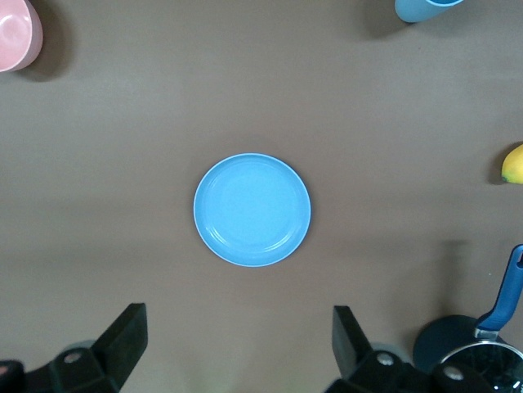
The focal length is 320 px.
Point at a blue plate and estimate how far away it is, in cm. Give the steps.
Pixel: (252, 210)
Endpoints: (193, 210), (310, 210)
Span in the image = 310 - 193 = 117 px
True span ≈ 20.2 cm
Depth = focal length × true span / span in the image = 320 × 20.2 / 117 = 55.2 cm
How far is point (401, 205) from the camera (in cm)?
54.9
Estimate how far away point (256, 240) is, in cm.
56.6
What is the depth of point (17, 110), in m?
0.539
